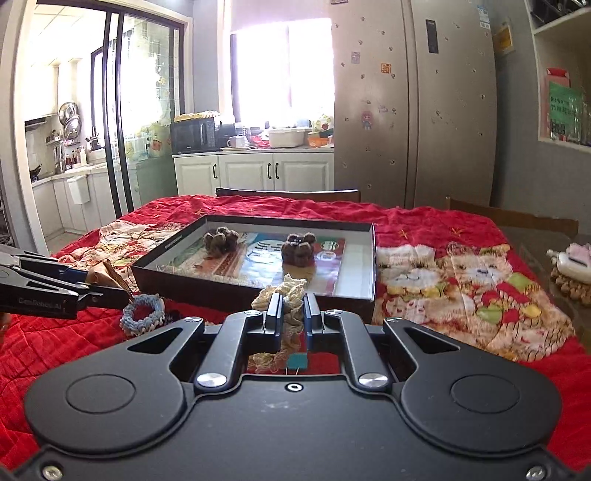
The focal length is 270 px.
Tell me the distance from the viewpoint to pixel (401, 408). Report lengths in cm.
4.5 cm

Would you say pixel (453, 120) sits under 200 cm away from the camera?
yes

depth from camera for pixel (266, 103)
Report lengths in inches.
86.9 in

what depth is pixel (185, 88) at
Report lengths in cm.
217.2 cm

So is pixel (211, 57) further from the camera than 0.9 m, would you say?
yes

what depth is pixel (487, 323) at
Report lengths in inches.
9.8 in

